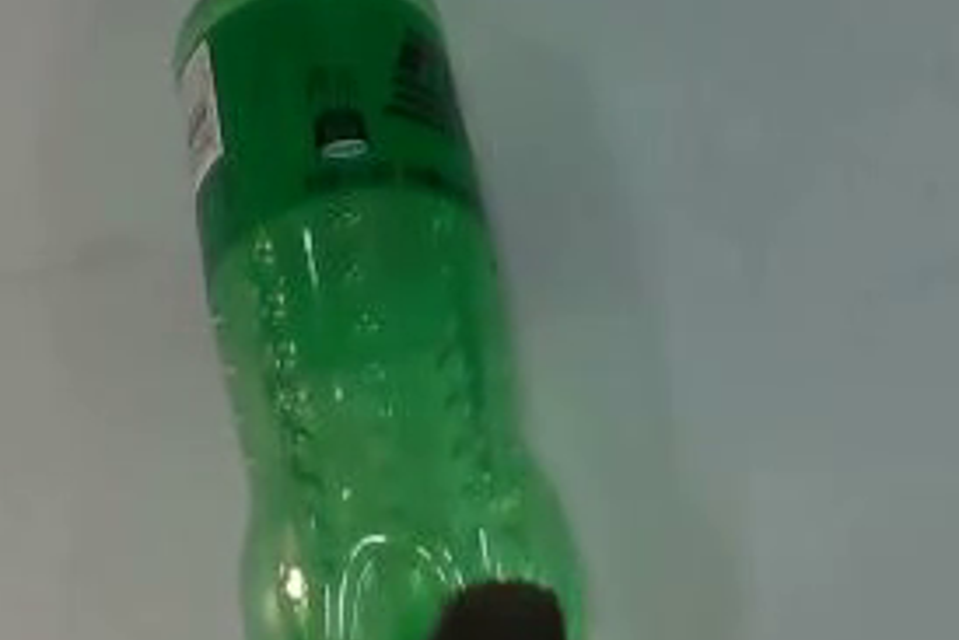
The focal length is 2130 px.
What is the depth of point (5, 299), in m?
0.489
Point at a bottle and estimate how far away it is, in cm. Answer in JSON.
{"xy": [397, 484], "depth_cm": 37.1}
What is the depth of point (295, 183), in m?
0.422
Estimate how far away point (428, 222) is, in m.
0.420
